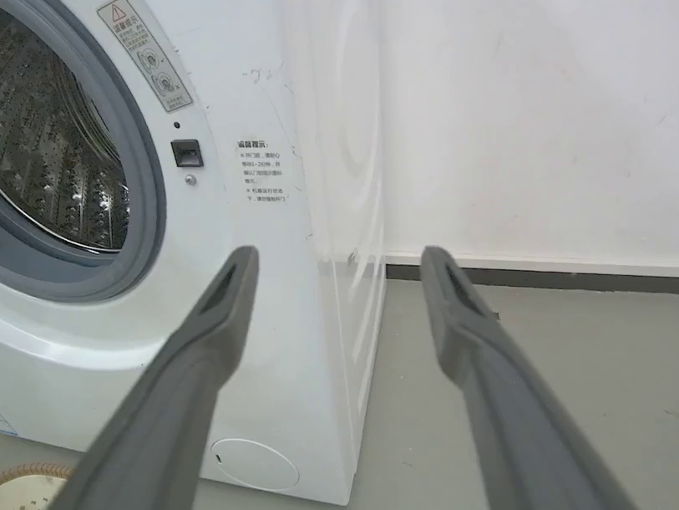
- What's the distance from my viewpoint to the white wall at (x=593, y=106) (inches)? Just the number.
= 26.5
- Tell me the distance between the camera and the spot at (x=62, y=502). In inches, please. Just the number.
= 2.1
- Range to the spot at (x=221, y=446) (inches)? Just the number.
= 19.8
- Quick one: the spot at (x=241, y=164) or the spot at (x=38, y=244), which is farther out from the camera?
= spot at (x=38, y=244)
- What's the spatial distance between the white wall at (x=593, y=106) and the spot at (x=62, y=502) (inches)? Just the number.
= 32.4
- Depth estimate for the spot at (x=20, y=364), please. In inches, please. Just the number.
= 19.9
